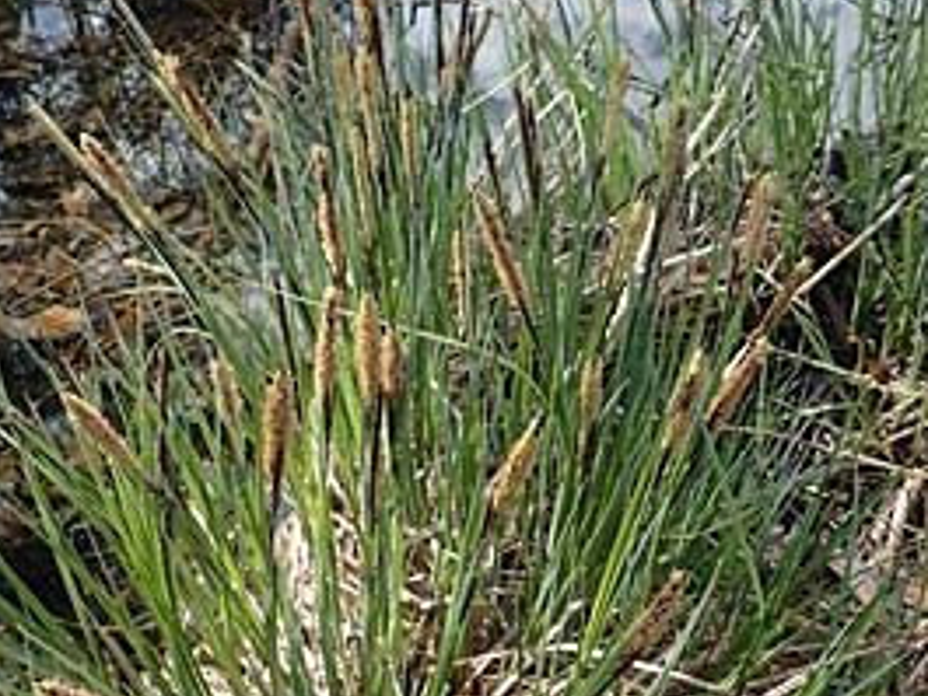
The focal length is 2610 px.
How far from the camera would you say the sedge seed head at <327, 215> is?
About 74.2 cm

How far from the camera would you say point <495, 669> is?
About 84.4 cm

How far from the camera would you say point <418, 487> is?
About 86.3 cm

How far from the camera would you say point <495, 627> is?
About 85.4 cm

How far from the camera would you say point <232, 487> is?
About 83.6 cm

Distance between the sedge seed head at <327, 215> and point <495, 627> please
About 17.2 cm

